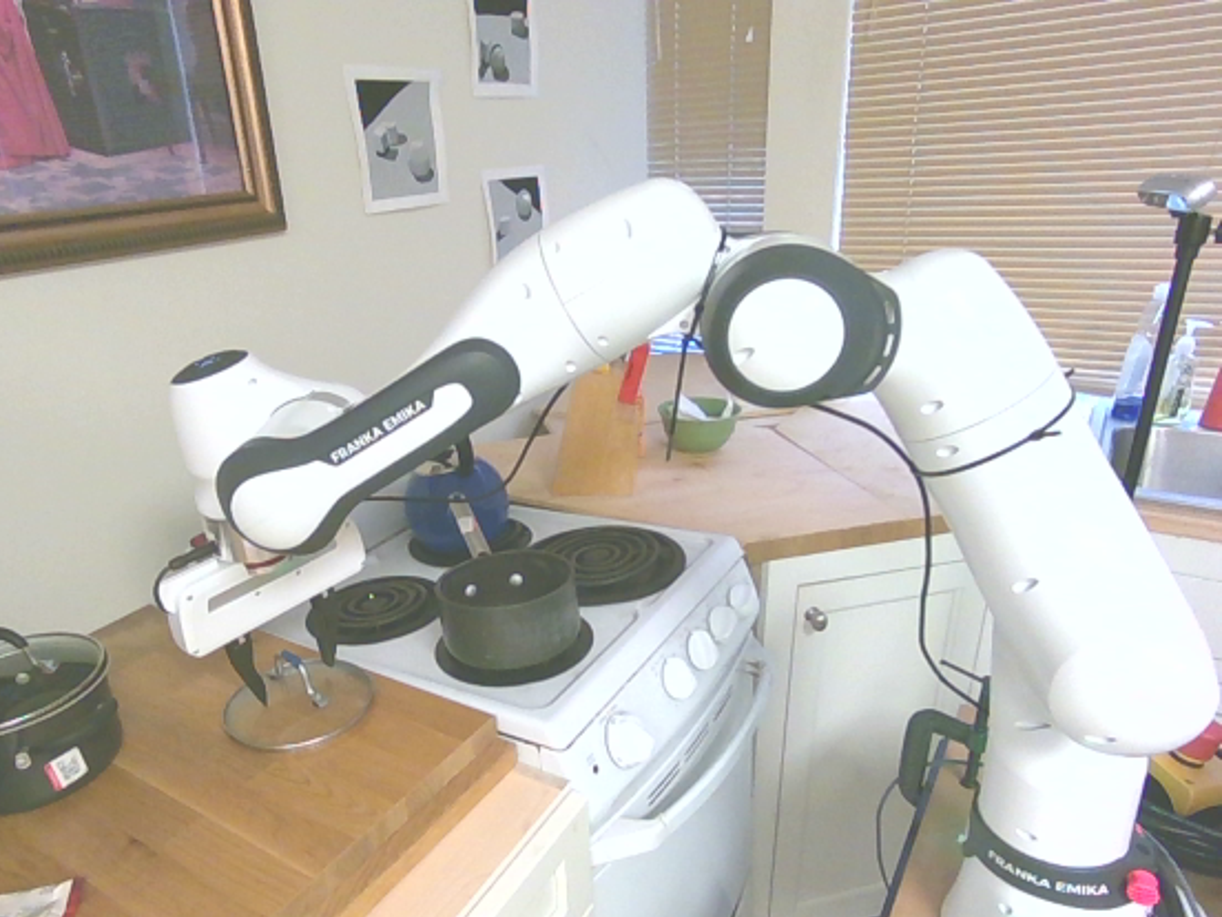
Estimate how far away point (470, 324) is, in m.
0.626
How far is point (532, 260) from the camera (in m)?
0.627
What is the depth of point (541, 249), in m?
0.627
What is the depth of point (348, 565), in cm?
89.7
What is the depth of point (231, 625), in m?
0.823
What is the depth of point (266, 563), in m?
0.814
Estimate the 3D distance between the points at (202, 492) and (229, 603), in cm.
10.9
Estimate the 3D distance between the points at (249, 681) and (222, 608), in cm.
9.5
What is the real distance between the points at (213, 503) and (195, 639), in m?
0.128
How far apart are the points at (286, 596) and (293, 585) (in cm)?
1.2
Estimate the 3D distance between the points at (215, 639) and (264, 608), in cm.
5.3
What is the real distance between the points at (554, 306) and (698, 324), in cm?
10.5
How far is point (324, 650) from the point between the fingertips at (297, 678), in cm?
4.1
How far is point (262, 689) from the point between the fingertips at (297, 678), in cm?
4.8
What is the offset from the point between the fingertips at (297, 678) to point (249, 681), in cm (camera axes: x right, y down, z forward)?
-3.4, -0.7, -5.5
